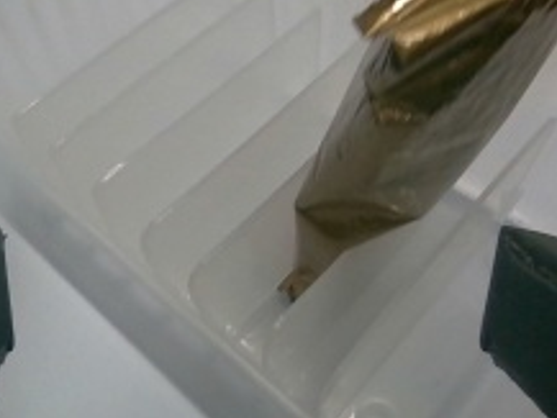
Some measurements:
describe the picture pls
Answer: A close-up from a gripper camera shows a gold foil packet leaning in a slot of a translucent plastic rack, with dark gripper fingertips at both sides.
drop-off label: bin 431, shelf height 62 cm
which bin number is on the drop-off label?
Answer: The drop-off label says bin 431.
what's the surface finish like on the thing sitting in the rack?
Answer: It's shiny and metallic with creases in it.
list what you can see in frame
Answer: A gold foil packet, a translucent slotted rack, and dark gripper fingertips at the left and right edges.
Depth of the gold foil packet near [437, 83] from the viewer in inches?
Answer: 3.9
